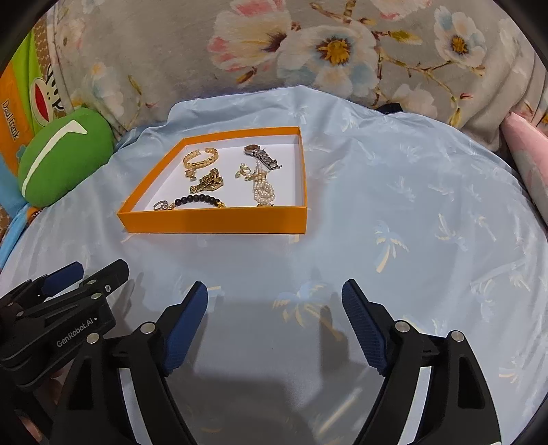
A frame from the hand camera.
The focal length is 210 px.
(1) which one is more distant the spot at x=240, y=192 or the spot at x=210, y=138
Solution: spot at x=210, y=138
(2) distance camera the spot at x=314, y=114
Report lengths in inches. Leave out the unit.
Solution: 13.2
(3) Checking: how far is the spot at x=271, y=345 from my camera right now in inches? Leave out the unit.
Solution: 4.8
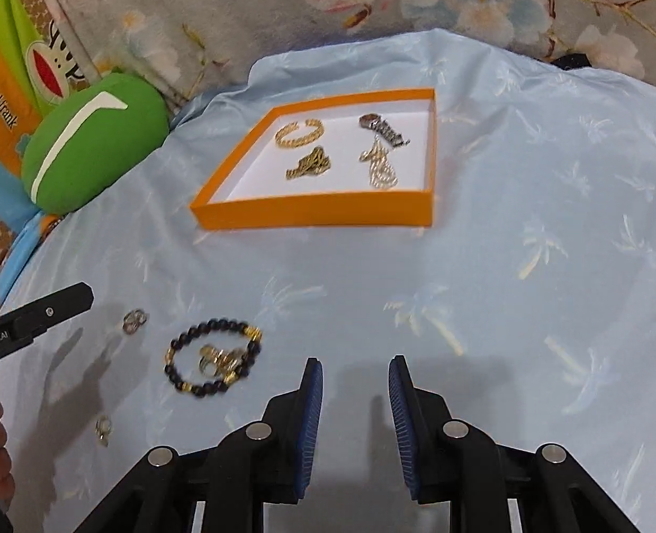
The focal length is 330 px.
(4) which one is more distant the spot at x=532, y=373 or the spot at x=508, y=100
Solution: spot at x=508, y=100
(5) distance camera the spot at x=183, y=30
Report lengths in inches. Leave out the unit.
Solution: 17.1
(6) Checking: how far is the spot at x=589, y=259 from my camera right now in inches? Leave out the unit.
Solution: 6.6
